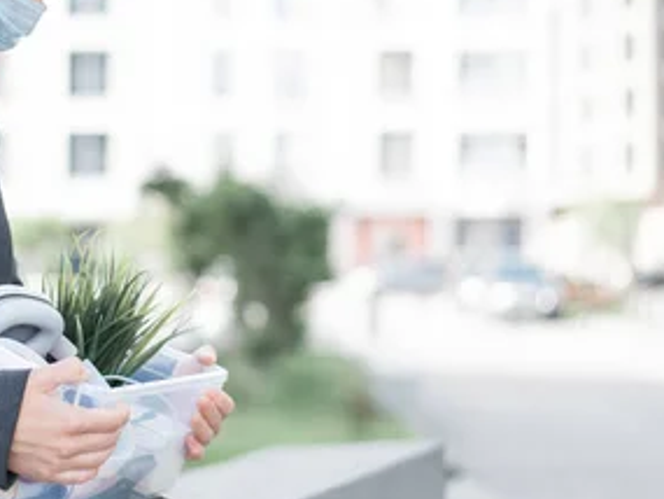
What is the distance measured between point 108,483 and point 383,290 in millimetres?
57287

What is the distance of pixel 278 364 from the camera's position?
19.4 meters

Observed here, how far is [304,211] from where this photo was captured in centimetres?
1923

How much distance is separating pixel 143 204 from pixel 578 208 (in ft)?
155

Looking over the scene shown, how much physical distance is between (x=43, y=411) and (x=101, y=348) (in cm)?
44

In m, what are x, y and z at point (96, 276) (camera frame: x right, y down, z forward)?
(-0.32, 0.04, 2.78)

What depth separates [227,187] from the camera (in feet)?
62.1

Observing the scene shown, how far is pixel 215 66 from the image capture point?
2478 inches

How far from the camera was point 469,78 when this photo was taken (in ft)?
216

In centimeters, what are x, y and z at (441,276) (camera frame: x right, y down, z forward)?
(316, 77, 5990)

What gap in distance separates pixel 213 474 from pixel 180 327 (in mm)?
1713

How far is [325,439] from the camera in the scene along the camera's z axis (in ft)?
46.1

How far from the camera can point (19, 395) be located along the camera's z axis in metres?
2.29

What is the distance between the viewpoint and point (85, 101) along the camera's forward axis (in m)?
62.7

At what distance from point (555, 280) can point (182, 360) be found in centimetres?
4301

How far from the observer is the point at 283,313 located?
19.3 metres

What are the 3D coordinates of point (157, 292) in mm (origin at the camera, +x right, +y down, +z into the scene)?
(-238, 59, 2800)

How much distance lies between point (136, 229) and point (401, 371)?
5.86m
